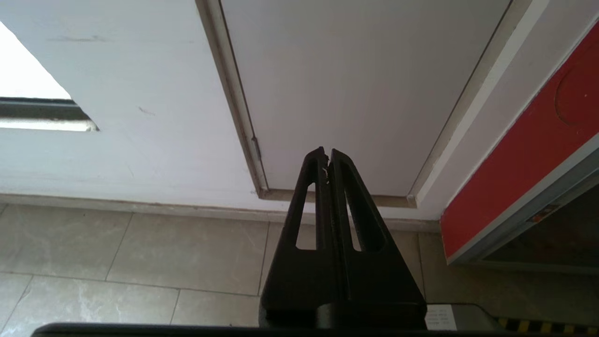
[request] Quick one: pixel column 210, row 16 nearer the lens than pixel column 126, row 195?
[reply] yes
